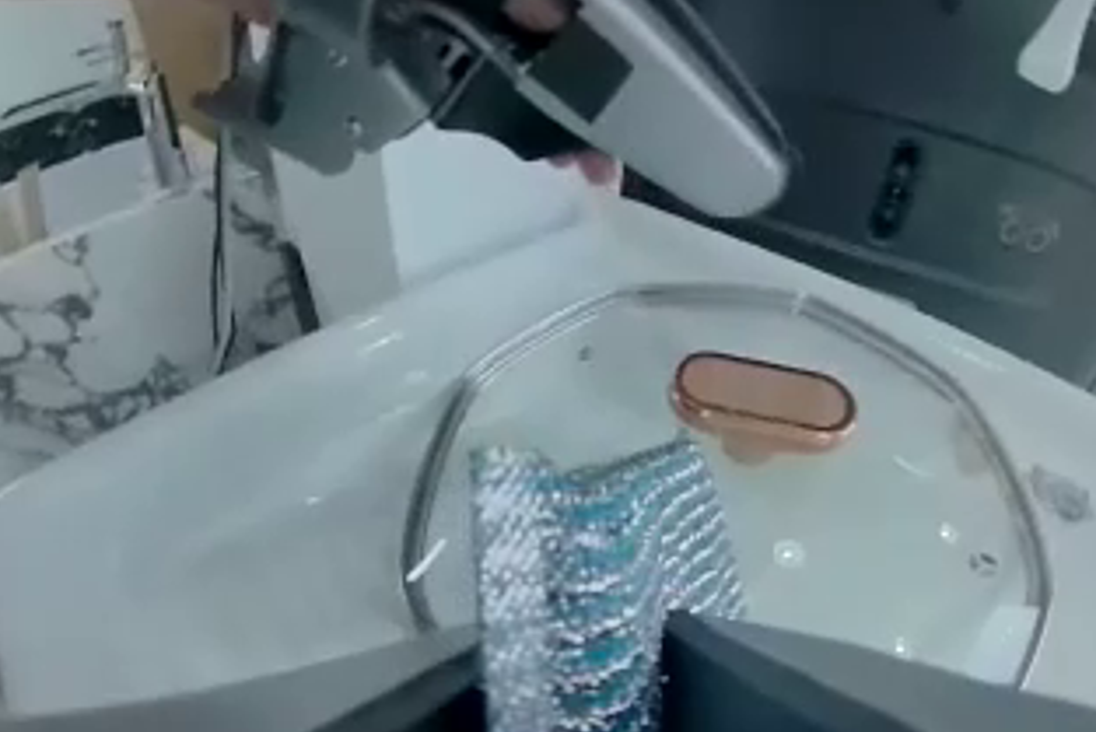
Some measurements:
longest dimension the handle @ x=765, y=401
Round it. approximately 7 cm
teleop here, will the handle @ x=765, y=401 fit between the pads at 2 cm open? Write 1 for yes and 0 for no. 0
